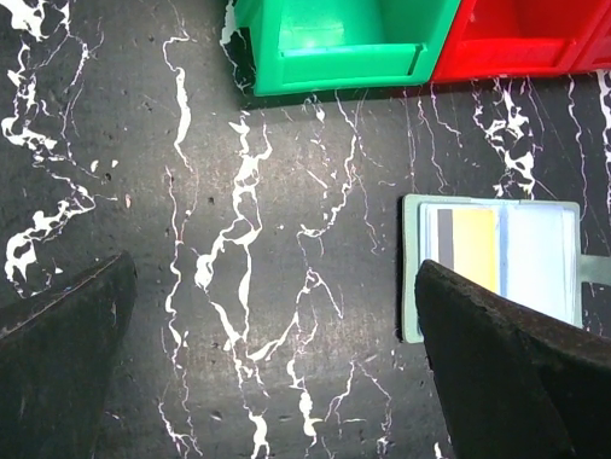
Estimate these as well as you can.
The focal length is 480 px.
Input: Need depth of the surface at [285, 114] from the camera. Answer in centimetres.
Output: Approximately 31.6 centimetres.
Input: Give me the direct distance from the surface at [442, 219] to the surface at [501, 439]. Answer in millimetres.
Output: Looks like 259 millimetres.
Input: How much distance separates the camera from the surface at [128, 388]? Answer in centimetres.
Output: Somewhere near 28.1 centimetres.
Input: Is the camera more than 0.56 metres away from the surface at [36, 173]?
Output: No.
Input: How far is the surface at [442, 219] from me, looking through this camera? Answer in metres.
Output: 0.342 metres, roughly.
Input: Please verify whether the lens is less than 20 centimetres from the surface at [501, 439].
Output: Yes.
